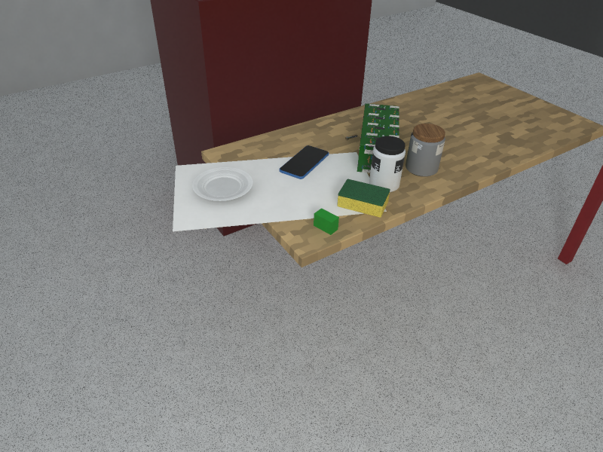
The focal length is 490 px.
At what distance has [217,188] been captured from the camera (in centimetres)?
125.1

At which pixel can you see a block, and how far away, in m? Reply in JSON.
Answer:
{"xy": [325, 221], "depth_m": 1.111}

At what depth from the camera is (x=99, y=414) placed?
69.86 inches

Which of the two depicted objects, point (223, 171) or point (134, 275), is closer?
point (223, 171)

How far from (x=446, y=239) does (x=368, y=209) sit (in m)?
1.54

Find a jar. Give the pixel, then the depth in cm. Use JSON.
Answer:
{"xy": [425, 150], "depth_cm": 126.4}

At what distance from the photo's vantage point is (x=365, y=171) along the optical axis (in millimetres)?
1328

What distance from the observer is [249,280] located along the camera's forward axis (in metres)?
2.32

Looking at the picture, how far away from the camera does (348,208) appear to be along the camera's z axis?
1195mm

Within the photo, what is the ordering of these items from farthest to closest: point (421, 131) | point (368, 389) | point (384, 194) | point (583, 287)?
1. point (583, 287)
2. point (368, 389)
3. point (421, 131)
4. point (384, 194)

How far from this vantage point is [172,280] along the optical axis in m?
2.31

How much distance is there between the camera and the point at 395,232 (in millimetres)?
2617

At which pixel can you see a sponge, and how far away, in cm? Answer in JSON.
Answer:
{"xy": [363, 197], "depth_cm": 117.1}

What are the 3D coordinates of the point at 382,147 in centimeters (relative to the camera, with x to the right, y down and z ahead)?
(19.8, -19.2, 118.6)

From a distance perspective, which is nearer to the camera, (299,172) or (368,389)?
(299,172)

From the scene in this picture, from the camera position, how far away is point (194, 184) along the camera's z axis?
4.084 ft

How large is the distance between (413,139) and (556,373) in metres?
1.29

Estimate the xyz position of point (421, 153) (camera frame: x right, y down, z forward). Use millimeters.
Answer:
(315, -191, 1273)

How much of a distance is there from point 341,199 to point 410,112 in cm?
60.0

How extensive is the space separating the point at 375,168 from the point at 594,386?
1.41 meters
